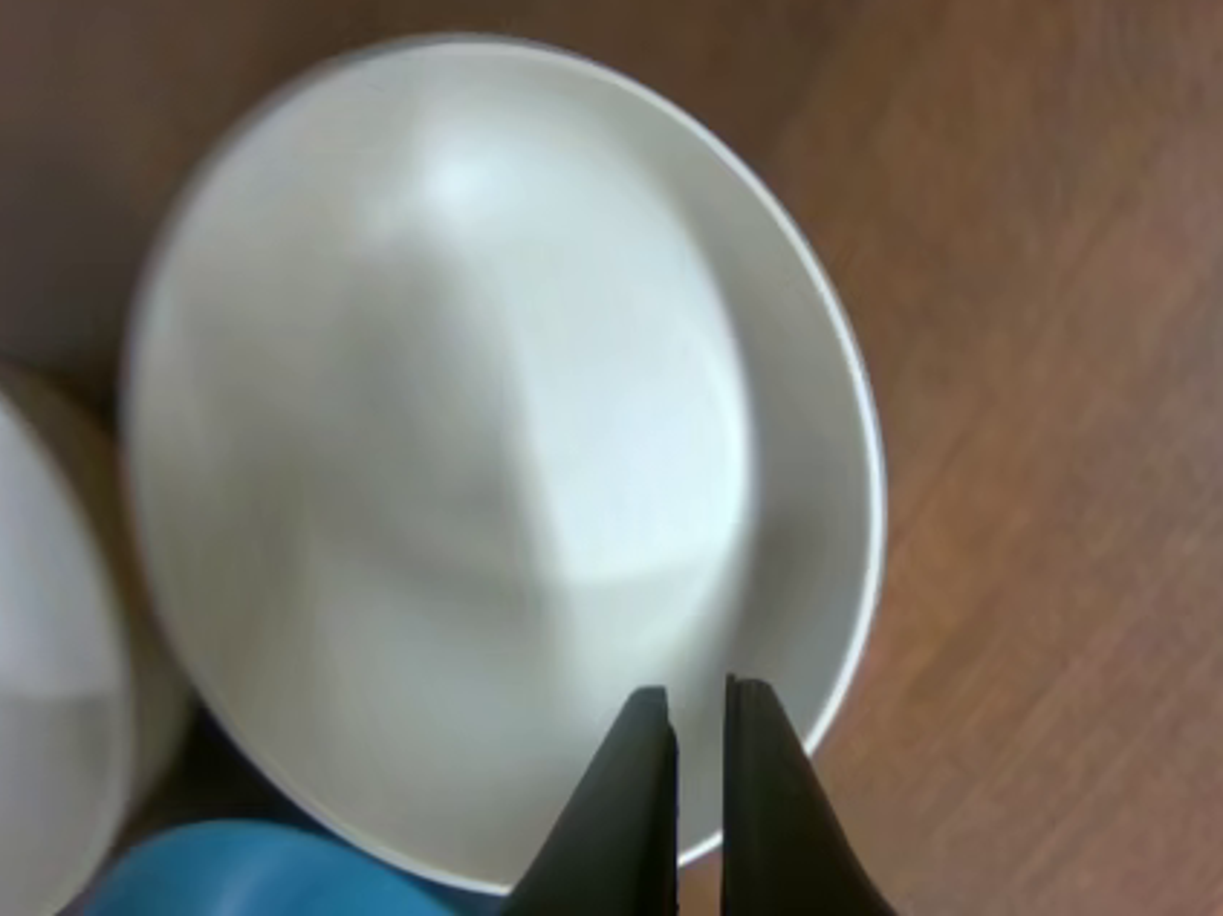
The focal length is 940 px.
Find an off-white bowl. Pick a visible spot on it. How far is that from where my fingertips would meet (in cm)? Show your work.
Where the fingertips would meet: pixel (674, 736), depth ≈ 9.5 cm
Off-white bowl: pixel (501, 426), depth ≈ 26.8 cm
Ahead = object depth - fingertip depth = 26.8 - 9.5 = 17.3 cm
Right of the fingertips ≈ -5.0 cm
Down from the fingertips ≈ -2.5 cm
Distance = sqrt(ahead^2 + right^2 + down^2) = sqrt(17.3^2 + (-5.0)^2 + (-2.5)^2) = 18.2 cm
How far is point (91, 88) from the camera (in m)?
0.309
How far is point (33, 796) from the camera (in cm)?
34.2
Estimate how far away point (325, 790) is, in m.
0.243
